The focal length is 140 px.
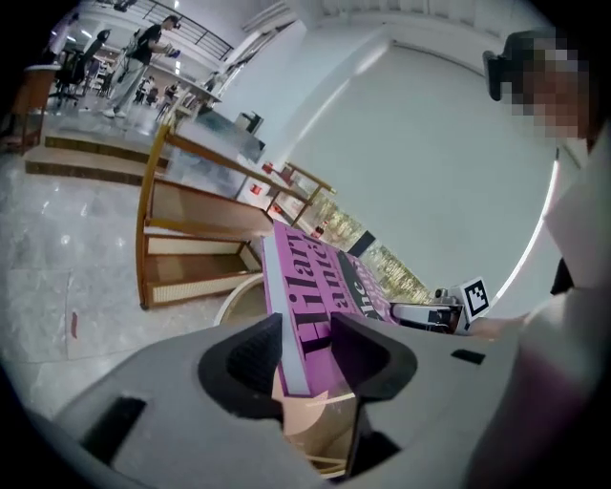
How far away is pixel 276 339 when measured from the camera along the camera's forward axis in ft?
0.304

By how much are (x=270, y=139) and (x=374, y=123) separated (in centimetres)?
78.4

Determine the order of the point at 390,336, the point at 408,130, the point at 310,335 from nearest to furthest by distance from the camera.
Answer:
the point at 390,336
the point at 310,335
the point at 408,130

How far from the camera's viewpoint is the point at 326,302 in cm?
12.6

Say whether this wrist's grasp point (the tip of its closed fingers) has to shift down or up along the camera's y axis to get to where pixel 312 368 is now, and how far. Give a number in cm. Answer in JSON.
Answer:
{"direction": "down", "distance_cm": 3.9}

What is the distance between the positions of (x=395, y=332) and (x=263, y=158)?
1.331 meters

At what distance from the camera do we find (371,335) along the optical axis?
0.067m

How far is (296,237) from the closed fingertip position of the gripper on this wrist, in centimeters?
7.2

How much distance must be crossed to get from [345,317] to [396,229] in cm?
90.6

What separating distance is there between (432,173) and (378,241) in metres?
0.533

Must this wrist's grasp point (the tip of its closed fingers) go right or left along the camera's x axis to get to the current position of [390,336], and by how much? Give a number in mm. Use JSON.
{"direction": "right", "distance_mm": 38}

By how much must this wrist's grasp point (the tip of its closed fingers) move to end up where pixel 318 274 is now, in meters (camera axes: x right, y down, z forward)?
(0.004, -0.023, 0.028)

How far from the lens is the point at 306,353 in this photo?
93 mm

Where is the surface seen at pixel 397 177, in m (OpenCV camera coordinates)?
(0.531, -0.387, 0.710)

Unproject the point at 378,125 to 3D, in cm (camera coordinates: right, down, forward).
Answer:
(47.1, -76.8, 72.1)

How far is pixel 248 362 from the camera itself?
0.064 meters

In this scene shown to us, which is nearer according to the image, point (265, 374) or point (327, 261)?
point (265, 374)

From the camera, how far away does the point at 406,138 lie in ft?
2.127

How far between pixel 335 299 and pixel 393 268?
3.107 feet

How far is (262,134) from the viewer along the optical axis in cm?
91.8

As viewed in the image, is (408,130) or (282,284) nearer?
(282,284)

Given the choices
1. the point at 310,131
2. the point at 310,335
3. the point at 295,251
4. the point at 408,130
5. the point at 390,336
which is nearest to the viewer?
the point at 390,336

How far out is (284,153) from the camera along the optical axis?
3.873 ft

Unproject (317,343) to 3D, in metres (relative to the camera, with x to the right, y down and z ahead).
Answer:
(0.009, 0.078, 0.100)

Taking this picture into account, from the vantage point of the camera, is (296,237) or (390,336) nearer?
(390,336)

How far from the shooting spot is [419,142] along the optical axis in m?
0.613

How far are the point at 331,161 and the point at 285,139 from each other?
50.0cm
